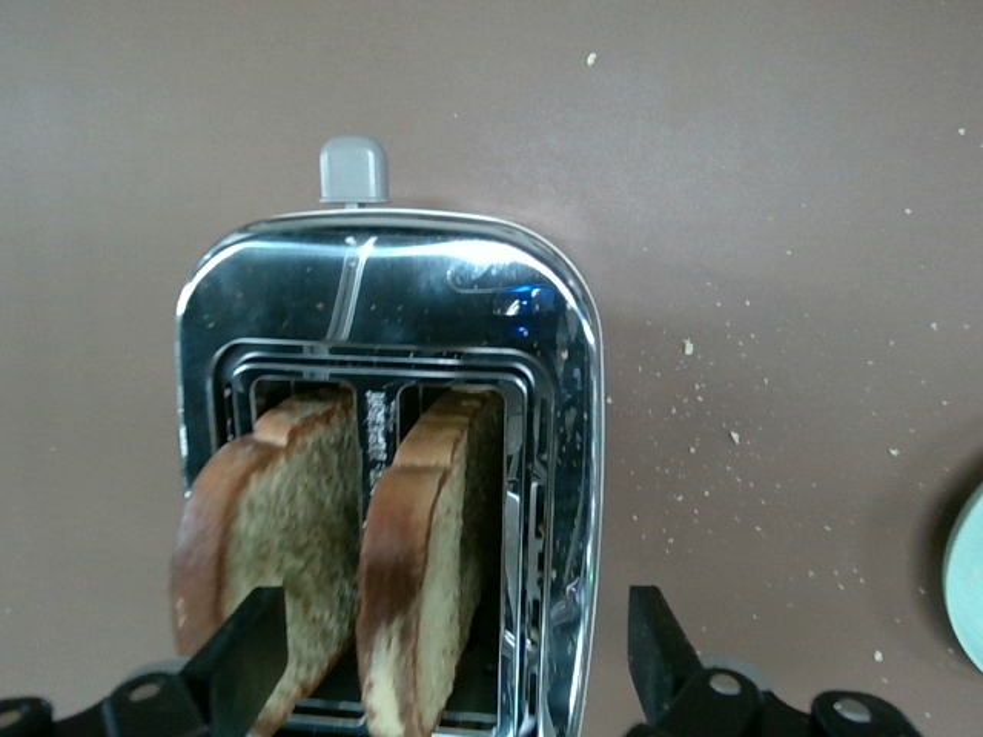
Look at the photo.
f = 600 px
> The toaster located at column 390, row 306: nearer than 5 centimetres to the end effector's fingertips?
No.
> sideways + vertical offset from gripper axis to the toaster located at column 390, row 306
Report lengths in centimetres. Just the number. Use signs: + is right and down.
[-2.3, -8.2]
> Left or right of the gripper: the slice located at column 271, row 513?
left
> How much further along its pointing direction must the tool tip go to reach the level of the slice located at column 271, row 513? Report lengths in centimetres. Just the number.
2.5
